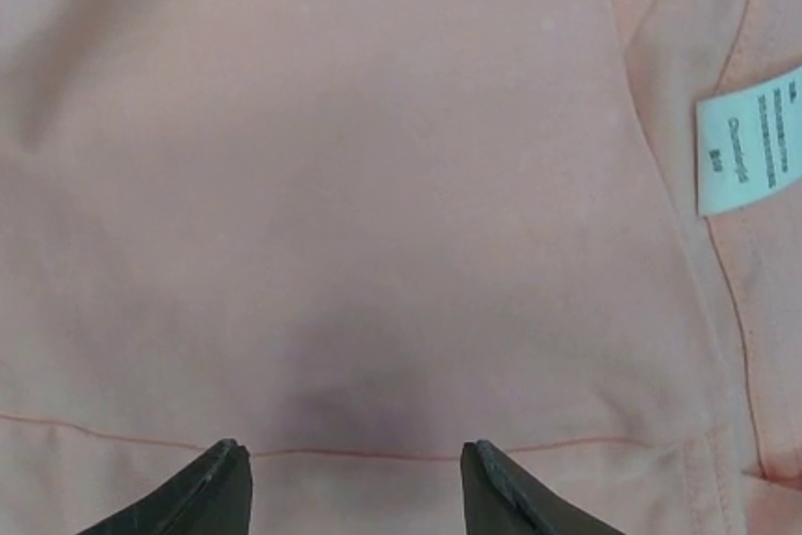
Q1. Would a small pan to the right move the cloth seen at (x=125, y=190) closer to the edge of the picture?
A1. yes

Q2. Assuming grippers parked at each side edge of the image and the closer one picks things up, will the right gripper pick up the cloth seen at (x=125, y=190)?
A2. no

